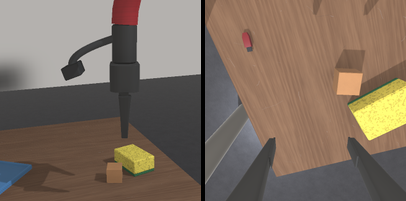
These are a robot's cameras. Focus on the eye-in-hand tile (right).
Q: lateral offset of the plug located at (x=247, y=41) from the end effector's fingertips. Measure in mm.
left: 89mm
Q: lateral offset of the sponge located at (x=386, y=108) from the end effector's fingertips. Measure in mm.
right: 120mm
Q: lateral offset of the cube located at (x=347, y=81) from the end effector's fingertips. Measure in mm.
right: 59mm
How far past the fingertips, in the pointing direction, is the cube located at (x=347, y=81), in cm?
10.3cm
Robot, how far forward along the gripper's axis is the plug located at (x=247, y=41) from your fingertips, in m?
0.133m
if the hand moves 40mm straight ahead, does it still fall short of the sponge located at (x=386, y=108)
yes
